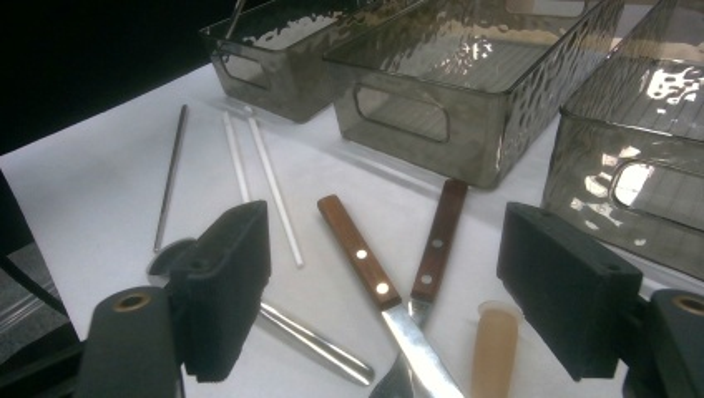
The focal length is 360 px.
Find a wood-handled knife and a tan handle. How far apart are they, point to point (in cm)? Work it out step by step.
Wood-handled knife: at (434, 377), depth ≈ 16.6 cm
Tan handle: at (497, 332), depth ≈ 16.6 cm
Offset in the image plane ≈ 3.6 cm
Depth offset = 16.6 - 16.6 = 0.0 cm
Total distance = √(offset in the image plane² + depth offset²) = √(3.6² + 0.0²) = 3.6 cm
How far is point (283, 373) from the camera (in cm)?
18.4
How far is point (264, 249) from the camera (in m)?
0.092
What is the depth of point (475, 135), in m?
0.229
